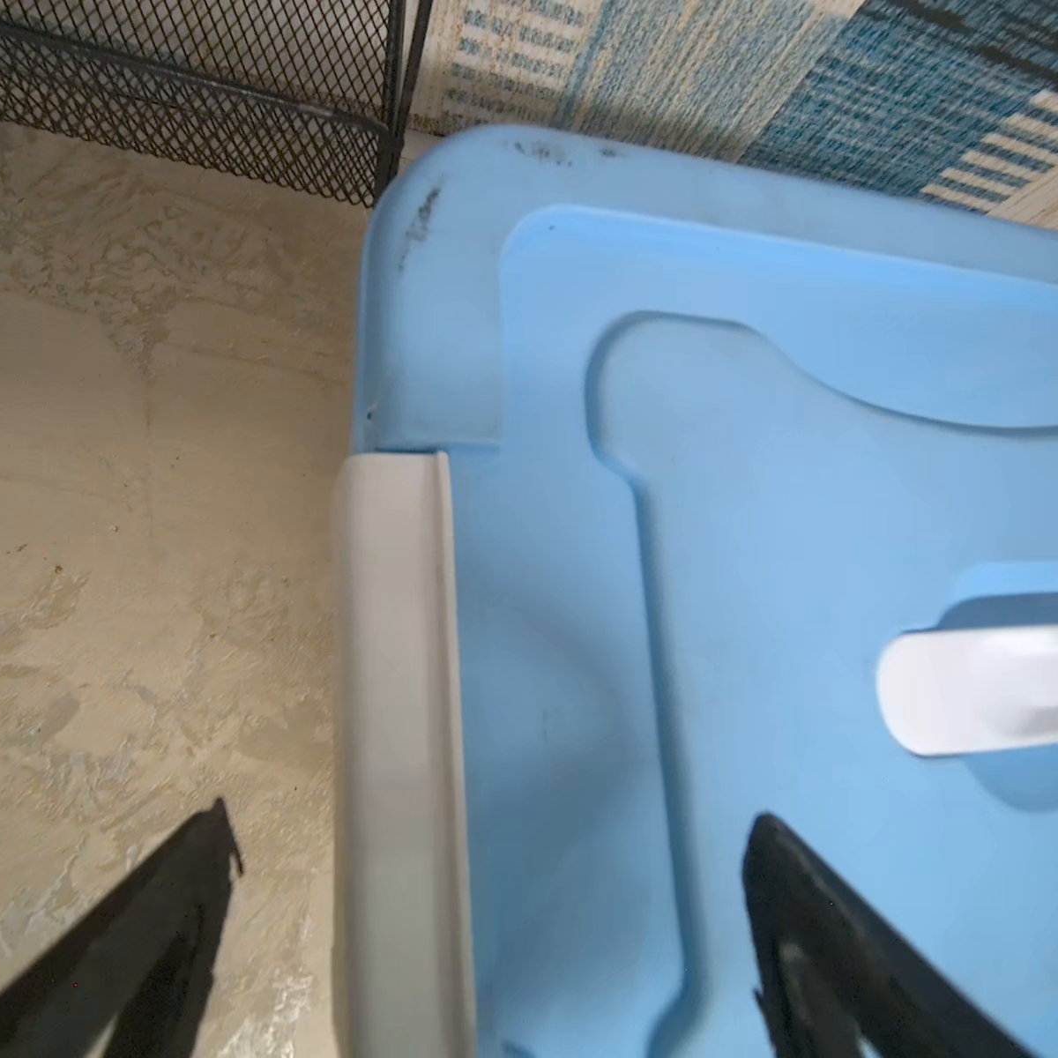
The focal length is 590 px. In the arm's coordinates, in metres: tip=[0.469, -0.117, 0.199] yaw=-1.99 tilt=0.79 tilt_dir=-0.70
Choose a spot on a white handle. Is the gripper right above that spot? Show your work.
White handle: at (977, 689)
Where the gripper would land: (473, 845)
Gap right in the image ~ 0.117 m
Gap up in the image ~ 0.023 m
Image right, in the arm's axes = (cos(yaw), sin(yaw)) = (cos(-1.99), sin(-1.99)) = (-0.407, -0.913)
Image up, in the arm's axes = (-sin(yaw), cos(yaw)) = (0.913, -0.407)
Move = gap right * image right + gap up * image up = 0.117 * (-0.407, -0.913) + 0.023 * (0.913, -0.407) = (-0.027, -0.116) m
Goal = tip + move = (0.469, -0.117) + (-0.027, -0.116) = (0.442, -0.233) m
Distance to move = sqrt((-0.027)**2 + (-0.116)**2) = 0.119 m
Lined up (within 0.02 m)? 0.119 >= 0.02, so no
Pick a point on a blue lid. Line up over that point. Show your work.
Blue lid: at (800, 416)
Where the gripper would land: (473, 845)
Gap right in the image ~ 0.078 m
Gap up in the image ~ 0.081 m
Image right, in the arm's axes = (cos(yaw), sin(yaw)) = (cos(-1.99), sin(-1.99)) = (-0.407, -0.913)
Image up, in the arm's axes = (-sin(yaw), cos(yaw)) = (0.913, -0.407)
Move = gap right * image right + gap up * image up = 0.078 * (-0.407, -0.913) + 0.081 * (0.913, -0.407) = (0.042, -0.104) m
Goal = tip + move = (0.469, -0.117) + (0.042, -0.104) = (0.511, -0.221) m
Distance to move = sqrt(0.042**2 + (-0.104)**2) = 0.112 m
Lined up already (within 0.02 m)? 0.112 >= 0.02, so no
